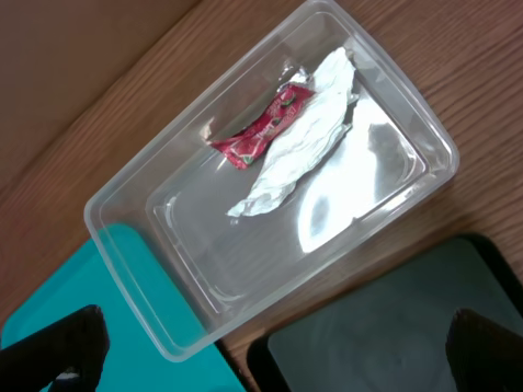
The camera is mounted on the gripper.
Seen from the wrist camera, the napkin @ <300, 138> is offset from the fingertips by 2.4 centimetres right.
The side of the gripper that the red wrapper is on is the left.
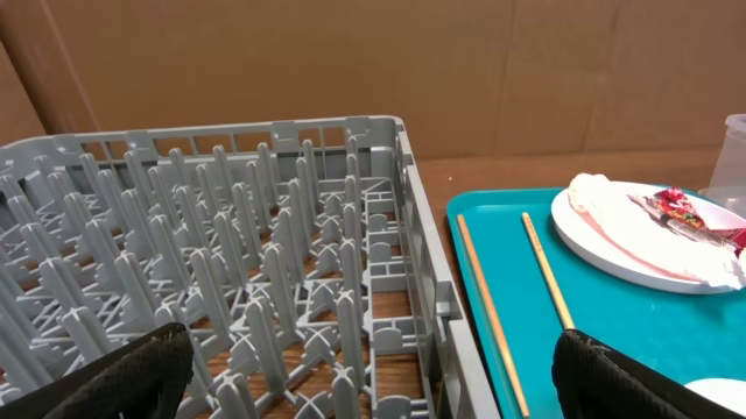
Seen from the wrist camera, the chopsticks @ <492, 314> are offset from the fingertips by 10.0 centimetres right.
The side of the gripper that the plate @ <593, 243> is on is the right.
